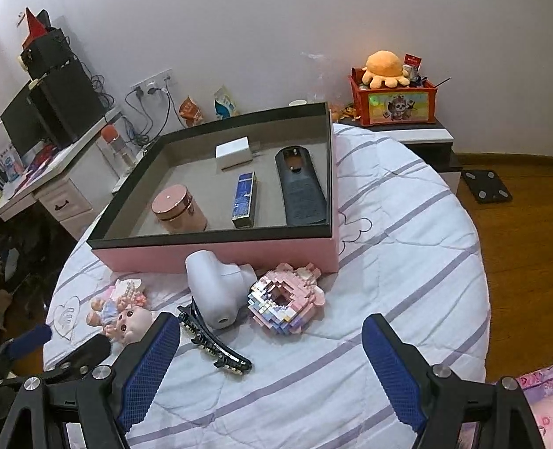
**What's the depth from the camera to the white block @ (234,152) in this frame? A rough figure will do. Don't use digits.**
thirty-seven centimetres

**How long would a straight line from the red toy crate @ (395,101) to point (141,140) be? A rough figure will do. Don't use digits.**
one hundred twenty-five centimetres

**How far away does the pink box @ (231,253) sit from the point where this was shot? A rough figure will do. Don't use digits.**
twenty-three centimetres

